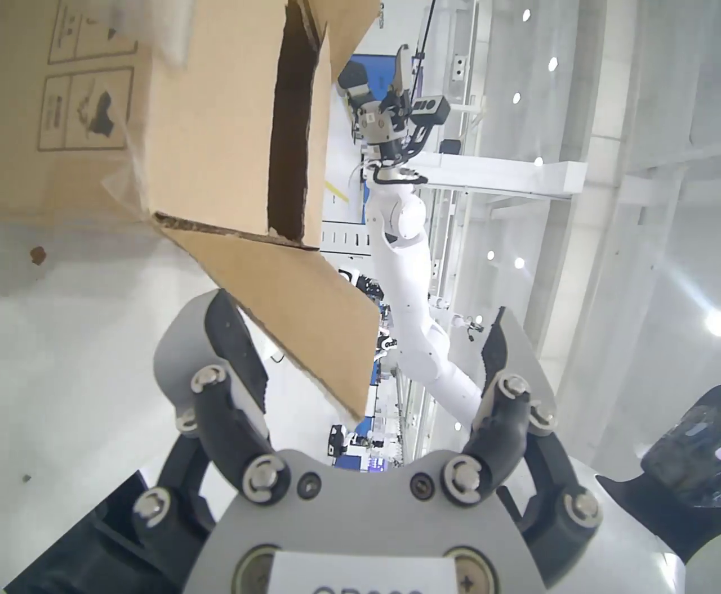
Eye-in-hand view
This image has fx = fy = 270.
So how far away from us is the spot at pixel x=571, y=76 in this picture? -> The distance between the lens and the spot at pixel x=571, y=76 is 498.1 cm.
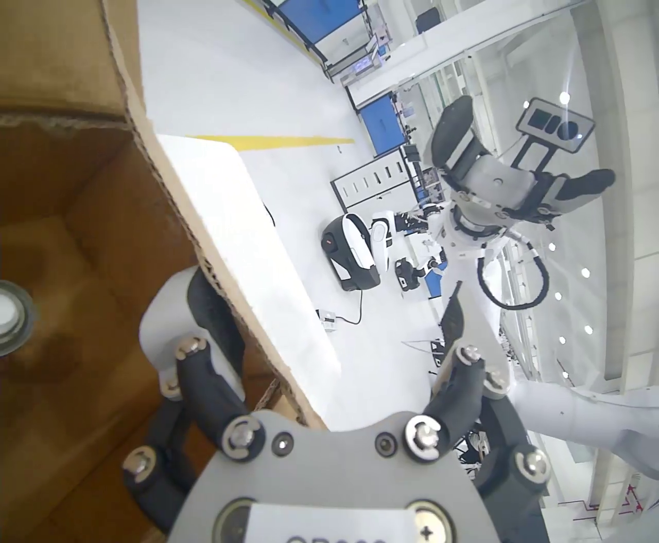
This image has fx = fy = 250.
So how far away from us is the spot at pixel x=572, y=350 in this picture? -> The distance between the lens and the spot at pixel x=572, y=350 is 668.0 cm.
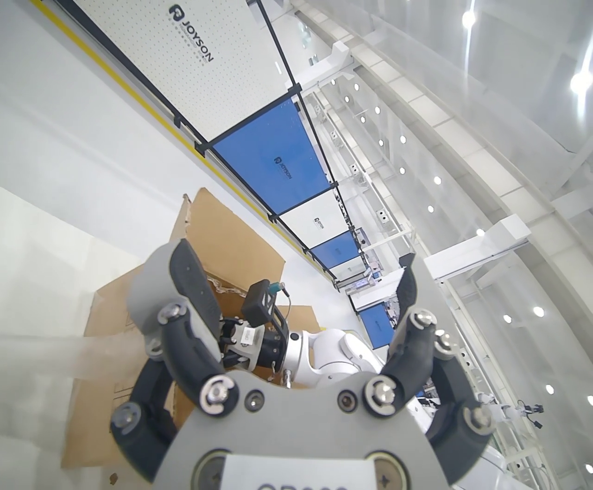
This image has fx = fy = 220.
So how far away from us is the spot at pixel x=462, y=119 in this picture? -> The distance between the lens and the spot at pixel x=462, y=119 is 586.8 cm.
